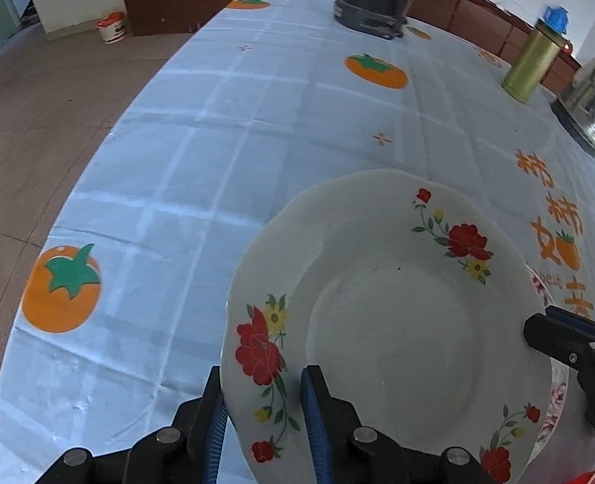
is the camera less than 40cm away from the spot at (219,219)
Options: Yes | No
Yes
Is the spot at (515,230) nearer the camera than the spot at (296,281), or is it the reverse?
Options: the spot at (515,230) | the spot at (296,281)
the spot at (296,281)
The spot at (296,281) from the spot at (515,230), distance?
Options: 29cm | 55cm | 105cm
29cm
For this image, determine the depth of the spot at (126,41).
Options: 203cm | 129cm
203cm
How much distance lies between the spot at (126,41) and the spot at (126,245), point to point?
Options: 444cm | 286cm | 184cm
286cm
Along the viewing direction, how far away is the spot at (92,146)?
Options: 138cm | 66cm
138cm
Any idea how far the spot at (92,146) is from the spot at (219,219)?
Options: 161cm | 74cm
161cm
